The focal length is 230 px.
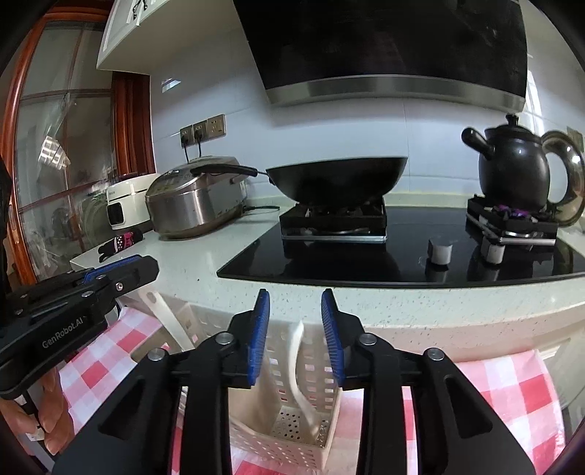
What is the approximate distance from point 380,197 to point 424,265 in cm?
16.8

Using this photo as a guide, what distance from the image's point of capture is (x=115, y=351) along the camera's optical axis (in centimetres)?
28.9

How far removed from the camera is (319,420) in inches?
7.50

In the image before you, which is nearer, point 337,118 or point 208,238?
point 208,238

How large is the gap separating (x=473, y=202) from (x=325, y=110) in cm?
55.1

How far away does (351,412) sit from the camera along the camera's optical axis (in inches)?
7.76

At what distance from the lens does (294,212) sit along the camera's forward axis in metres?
0.47

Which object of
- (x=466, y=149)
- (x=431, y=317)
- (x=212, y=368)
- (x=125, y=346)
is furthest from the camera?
(x=466, y=149)

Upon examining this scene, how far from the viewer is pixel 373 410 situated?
4.8 cm

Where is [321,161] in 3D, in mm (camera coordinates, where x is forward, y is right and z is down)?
(340, 43, -127)

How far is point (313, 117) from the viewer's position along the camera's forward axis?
2.286ft

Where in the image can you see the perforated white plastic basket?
(293,444)

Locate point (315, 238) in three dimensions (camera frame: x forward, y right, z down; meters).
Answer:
(0.444, 0.043, -0.006)

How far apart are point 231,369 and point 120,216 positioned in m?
0.89

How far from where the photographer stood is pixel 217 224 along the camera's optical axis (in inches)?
24.66

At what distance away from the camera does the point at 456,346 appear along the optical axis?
0.612 ft

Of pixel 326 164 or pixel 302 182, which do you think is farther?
pixel 302 182

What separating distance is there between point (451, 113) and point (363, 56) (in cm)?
36.2
